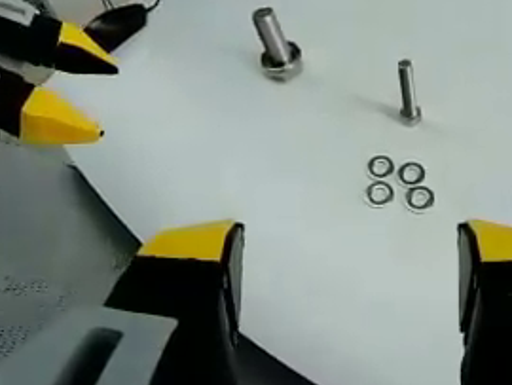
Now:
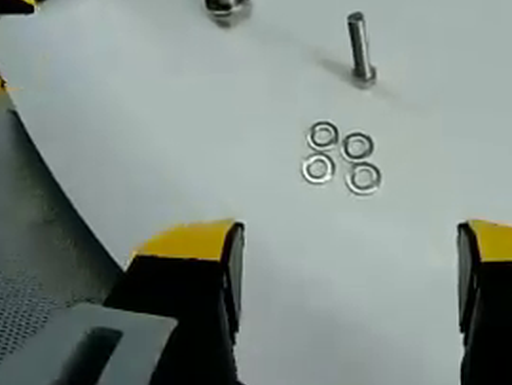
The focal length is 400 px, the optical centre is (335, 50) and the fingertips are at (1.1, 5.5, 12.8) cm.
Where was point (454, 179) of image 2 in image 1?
[497, 193]
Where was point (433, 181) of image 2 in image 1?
[479, 196]
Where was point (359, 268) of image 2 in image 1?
[421, 273]
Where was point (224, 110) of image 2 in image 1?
[288, 153]
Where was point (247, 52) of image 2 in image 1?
[302, 103]
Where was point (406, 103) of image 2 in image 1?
[452, 135]
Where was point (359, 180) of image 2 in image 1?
[415, 201]
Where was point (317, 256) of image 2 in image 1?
[383, 267]
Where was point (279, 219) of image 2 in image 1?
[345, 237]
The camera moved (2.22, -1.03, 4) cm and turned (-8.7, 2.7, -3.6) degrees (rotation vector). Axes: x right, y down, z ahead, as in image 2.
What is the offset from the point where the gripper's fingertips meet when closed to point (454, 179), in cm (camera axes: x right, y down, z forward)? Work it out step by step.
Match in image 1: (497, 193)
Lens distortion: too large to triangulate
Depth ≈ 21.1 cm
Right of the camera ≈ 6.7 cm
Down from the camera ≈ 7.3 cm
Offset = (right, down, depth) - fingertips = (6.7, 7.3, 21.1) - (1.1, 5.5, 12.8) = (5.6, 1.8, 8.3) cm
Between the fingers? no
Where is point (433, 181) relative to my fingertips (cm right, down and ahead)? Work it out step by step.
Match in image 1: (479, 196)
Lens distortion: too large to triangulate
Depth ≈ 21.2 cm
Right of the camera ≈ 5.5 cm
Down from the camera ≈ 7.4 cm
Offset = (right, down, depth) - fingertips = (5.5, 7.4, 21.2) - (1.1, 5.5, 12.8) = (4.4, 1.9, 8.4) cm
Between the fingers? no
